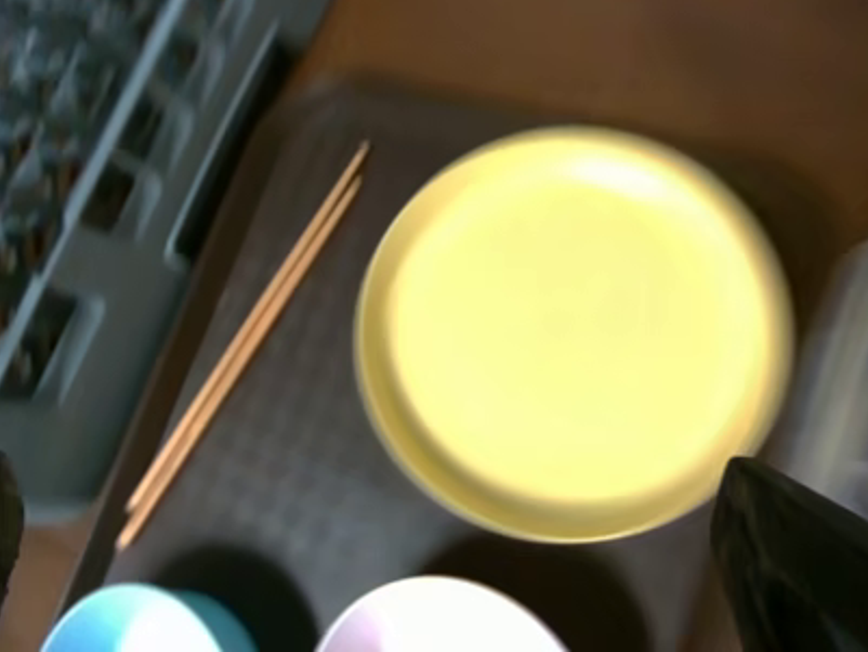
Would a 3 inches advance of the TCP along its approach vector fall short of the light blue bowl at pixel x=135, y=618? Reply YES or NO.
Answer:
YES
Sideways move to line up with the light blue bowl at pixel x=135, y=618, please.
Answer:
left 4.6 inches
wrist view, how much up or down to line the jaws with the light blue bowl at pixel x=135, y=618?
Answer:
down 9.8 inches
